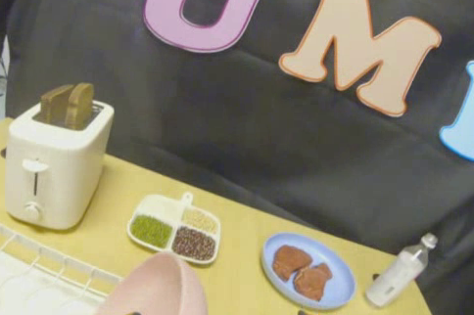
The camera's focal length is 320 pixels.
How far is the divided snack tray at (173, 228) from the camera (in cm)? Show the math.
Physical size ~ 16.6 cm
Edge pixels: (134, 209), (219, 238)
Size in the image = sqrt((219 - 134)**2 + (238 - 209)**2) = 90 px
Distance = focal length * physical size / size in the image = 320 * 16.6 / 90 = 59.0 cm
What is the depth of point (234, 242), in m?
0.602
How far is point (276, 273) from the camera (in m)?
0.543
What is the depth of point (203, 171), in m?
0.850
